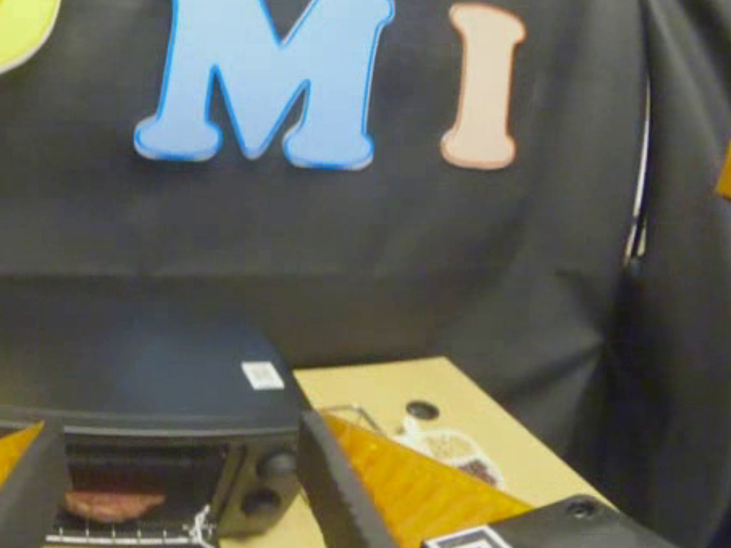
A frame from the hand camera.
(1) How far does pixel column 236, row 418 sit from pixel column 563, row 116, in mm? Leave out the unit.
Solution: 862
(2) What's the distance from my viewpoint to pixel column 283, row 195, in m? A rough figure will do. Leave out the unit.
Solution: 0.72
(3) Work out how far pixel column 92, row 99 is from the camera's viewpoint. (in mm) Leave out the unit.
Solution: 528
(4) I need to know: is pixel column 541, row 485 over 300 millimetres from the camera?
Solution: Yes.
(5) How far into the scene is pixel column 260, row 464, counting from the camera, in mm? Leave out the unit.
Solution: 408
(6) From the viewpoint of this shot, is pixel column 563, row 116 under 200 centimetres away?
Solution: Yes.
